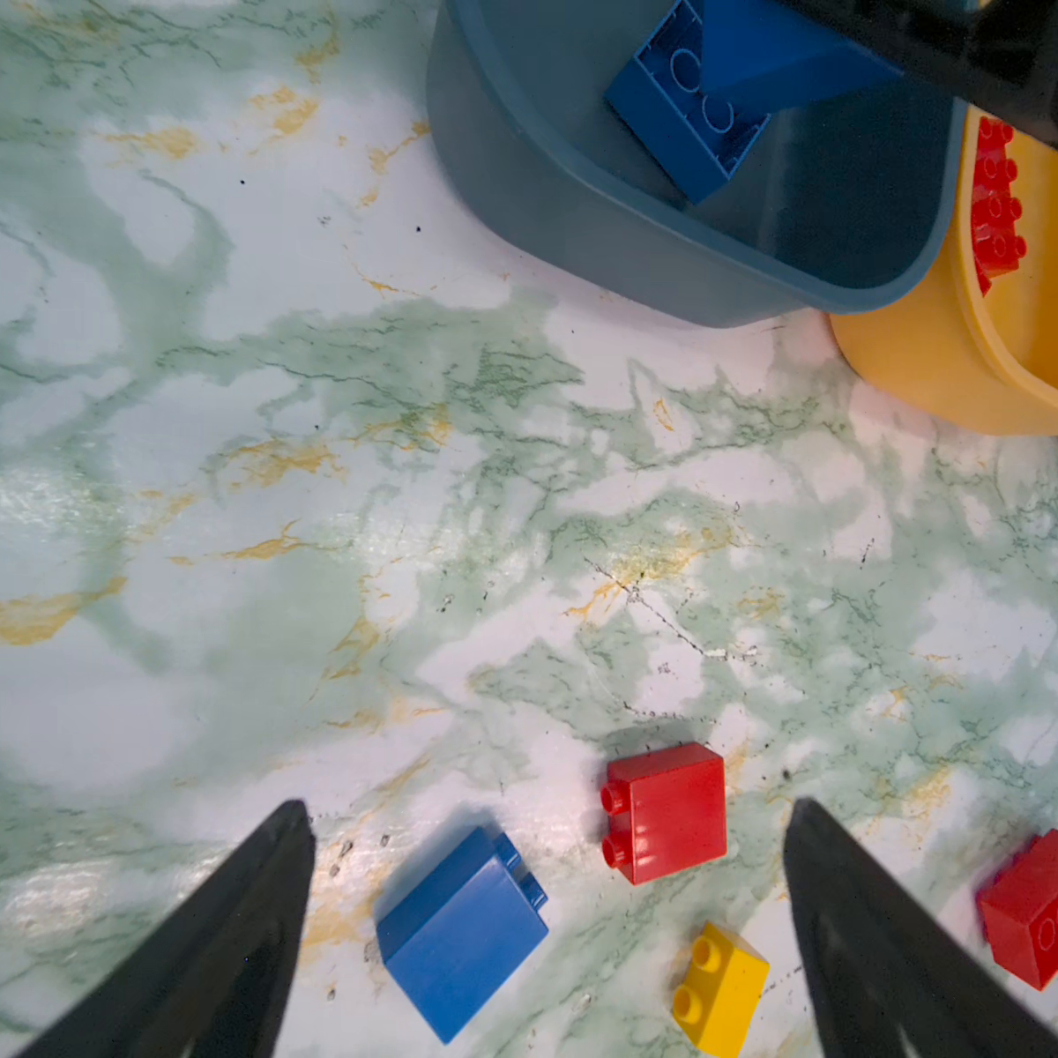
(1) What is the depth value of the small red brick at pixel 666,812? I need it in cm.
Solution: 19.6
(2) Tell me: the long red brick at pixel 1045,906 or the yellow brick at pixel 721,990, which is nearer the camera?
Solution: yellow brick
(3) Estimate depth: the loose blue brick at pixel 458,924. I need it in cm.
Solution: 16.8
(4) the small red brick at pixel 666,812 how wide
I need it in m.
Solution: 0.042
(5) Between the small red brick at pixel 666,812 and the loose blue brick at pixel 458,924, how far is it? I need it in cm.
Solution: 7.2
